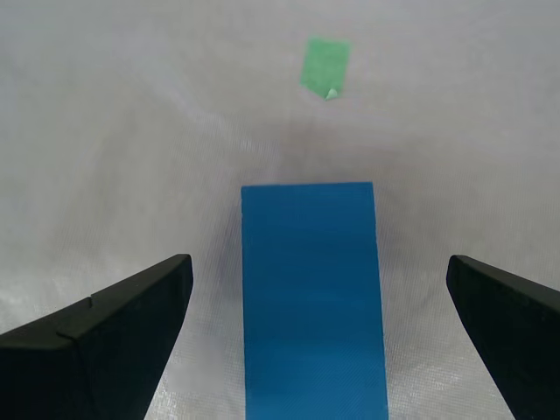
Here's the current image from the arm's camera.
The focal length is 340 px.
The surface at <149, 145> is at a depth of 14 centimetres.
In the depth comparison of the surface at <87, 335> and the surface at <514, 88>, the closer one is the surface at <87, 335>.
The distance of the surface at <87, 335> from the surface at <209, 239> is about 8 centimetres.
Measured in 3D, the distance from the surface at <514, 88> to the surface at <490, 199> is 5 centimetres.
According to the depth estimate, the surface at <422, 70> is 14 centimetres from the camera.
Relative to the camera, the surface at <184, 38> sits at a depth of 15 centimetres.
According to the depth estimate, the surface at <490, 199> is 13 centimetres from the camera.
